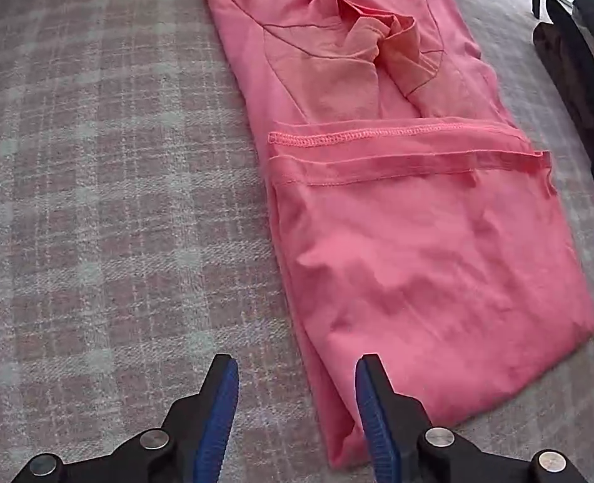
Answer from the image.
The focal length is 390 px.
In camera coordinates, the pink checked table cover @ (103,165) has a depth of 19.7 cm.
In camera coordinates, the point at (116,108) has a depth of 21.1 cm.
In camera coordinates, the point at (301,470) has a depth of 17.6 cm.
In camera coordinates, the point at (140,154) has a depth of 20.4 cm.
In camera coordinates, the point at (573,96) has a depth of 37.3 cm.
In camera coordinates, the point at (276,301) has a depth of 19.8 cm.
